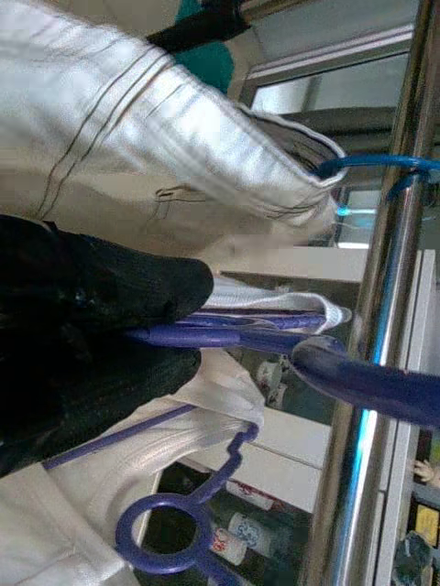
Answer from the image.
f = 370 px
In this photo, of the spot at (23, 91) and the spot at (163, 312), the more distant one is the spot at (23, 91).
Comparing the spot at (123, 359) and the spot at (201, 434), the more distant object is the spot at (201, 434).
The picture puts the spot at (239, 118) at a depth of 16 centimetres.
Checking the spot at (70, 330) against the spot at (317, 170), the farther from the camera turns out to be the spot at (317, 170).
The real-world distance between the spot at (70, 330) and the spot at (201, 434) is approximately 22 centimetres.
